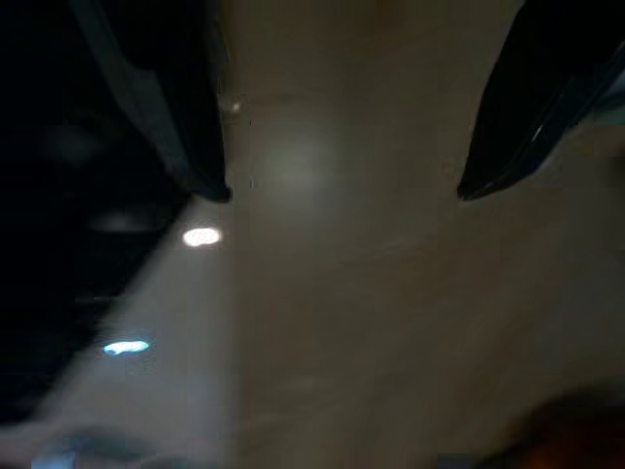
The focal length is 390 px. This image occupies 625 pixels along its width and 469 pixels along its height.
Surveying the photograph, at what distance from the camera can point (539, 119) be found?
72mm

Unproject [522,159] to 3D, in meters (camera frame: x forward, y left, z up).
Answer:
(0.079, -0.043, 0.017)

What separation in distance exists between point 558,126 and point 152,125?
0.074m

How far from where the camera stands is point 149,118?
0.223 ft

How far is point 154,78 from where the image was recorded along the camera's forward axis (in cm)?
6.3

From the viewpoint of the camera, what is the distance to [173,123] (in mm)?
69

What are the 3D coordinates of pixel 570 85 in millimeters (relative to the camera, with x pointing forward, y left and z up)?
(65, -44, 26)

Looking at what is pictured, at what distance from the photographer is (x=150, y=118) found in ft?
0.223

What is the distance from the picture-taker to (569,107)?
6.7cm

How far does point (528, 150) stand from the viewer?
0.077 metres

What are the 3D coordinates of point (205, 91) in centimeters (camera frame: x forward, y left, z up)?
(8.4, 2.4, 3.3)

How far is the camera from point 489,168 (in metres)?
0.090

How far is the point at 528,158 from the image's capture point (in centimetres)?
7.9
